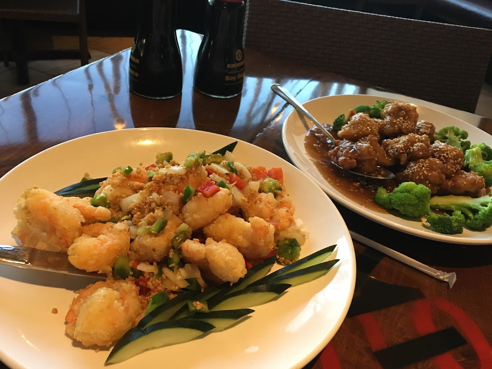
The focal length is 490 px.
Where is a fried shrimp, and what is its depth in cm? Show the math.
Pixel: (103, 312)
Opposite edges: (69, 334), (137, 290)
Apparent size = sqrt((137 - 69)**2 + (334 - 290)**2) = 81 px
Physical size ~ 5.3 cm
Depth = focal length * physical size / apparent size = 490 * 5.3 / 81 = 32.1 cm
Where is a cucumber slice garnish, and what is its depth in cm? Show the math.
Pixel: (157, 338)
Opposite edges: (110, 352), (211, 324)
Apparent size = sqrt((211 - 110)**2 + (352 - 324)**2) = 105 px
Physical size ~ 6.7 cm
Depth = focal length * physical size / apparent size = 490 * 6.7 / 105 = 31.3 cm
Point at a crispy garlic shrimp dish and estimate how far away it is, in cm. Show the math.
Pixel: (160, 235)
Opposite edges: (24, 245), (292, 204)
Apparent size = sqrt((292 - 24)**2 + (245 - 204)**2) = 271 px
Physical size ~ 20.1 cm
Depth = focal length * physical size / apparent size = 490 * 20.1 / 271 = 36.3 cm
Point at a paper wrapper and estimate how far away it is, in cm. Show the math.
Pixel: (406, 260)
Opposite edges: (349, 231), (455, 281)
Apparent size = sqrt((455 - 349)**2 + (281 - 231)**2) = 117 px
Physical size ~ 9.9 cm
Depth = focal length * physical size / apparent size = 490 * 9.9 / 117 = 41.5 cm
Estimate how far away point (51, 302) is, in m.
0.33
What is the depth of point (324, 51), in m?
0.86
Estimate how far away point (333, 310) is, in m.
0.34
